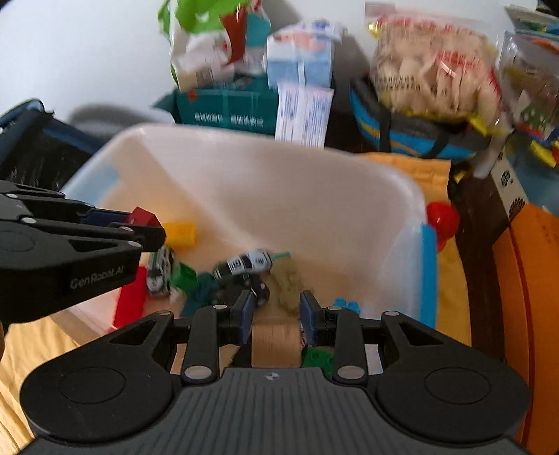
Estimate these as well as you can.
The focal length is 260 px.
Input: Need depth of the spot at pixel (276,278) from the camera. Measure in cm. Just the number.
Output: 26.0
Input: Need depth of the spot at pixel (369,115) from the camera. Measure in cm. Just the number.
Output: 33.6
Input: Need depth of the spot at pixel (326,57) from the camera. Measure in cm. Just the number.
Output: 31.3
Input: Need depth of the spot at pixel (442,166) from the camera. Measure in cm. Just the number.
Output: 30.9
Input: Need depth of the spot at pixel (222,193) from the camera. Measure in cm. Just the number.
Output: 24.2
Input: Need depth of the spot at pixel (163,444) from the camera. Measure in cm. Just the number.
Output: 3.2
